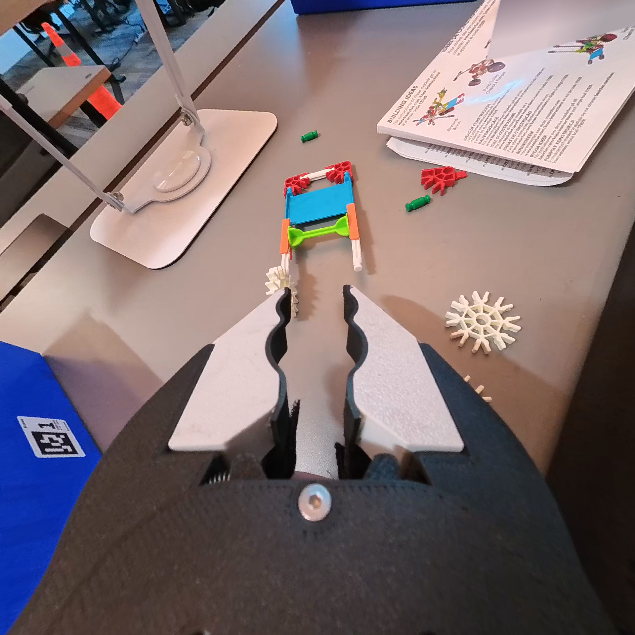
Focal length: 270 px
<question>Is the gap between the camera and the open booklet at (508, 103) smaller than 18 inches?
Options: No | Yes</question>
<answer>Yes</answer>
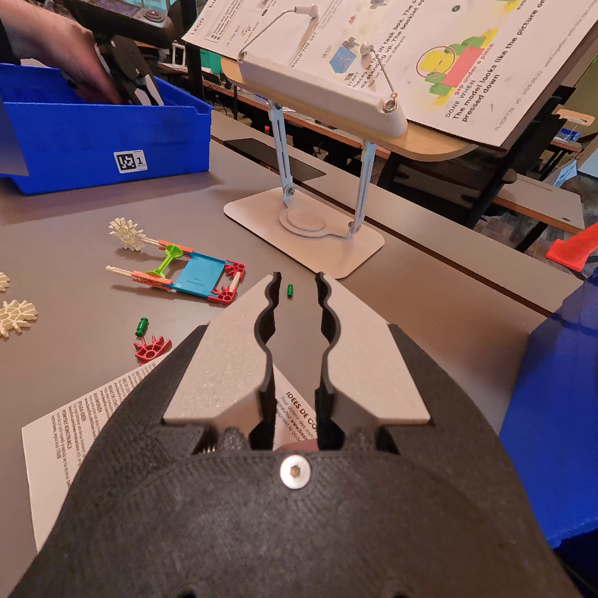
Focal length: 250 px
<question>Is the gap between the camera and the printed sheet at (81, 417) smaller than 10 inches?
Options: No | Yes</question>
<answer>Yes</answer>
